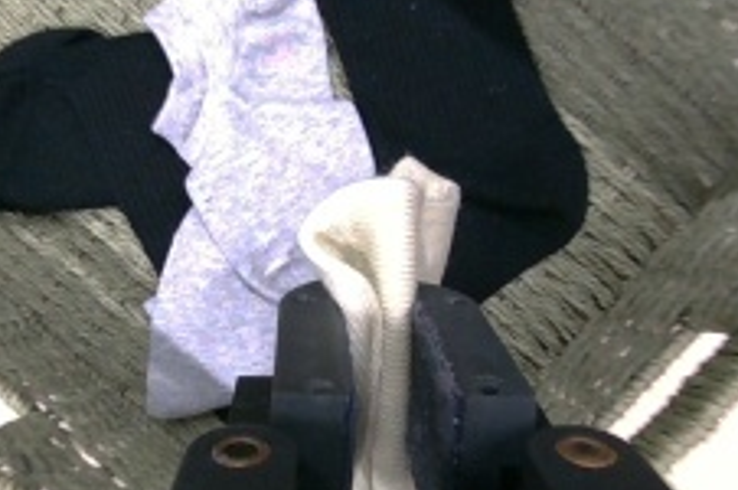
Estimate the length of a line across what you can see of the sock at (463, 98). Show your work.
Actual span ≈ 7.2 cm
Edge pixels: (370, 135), (537, 70)
Apparent span = √((537 − 370)² + (135 − 70)²) = 179 px
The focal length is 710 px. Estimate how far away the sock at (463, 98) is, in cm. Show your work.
Depth = focal length × actual span / apparent span = 710 × 7.2 / 179 = 28.6 cm
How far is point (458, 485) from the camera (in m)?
0.080
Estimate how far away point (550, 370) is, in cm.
29.4
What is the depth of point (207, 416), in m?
0.308
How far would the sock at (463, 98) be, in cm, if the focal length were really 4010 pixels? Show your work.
Depth = focal length × actual span / apparent span = 4010 × 7.2 / 179 = 161.3 cm
